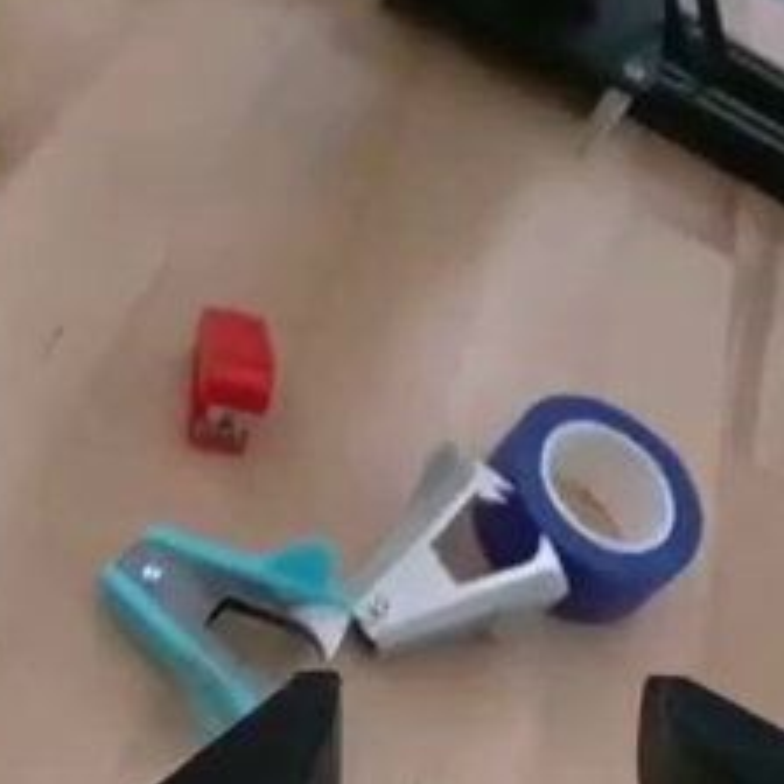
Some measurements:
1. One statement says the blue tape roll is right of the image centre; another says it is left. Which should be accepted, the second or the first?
the first
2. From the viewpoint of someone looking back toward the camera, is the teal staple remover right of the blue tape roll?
yes
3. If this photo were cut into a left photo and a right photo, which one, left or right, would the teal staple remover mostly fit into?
left
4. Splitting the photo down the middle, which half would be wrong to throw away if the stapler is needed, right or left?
left
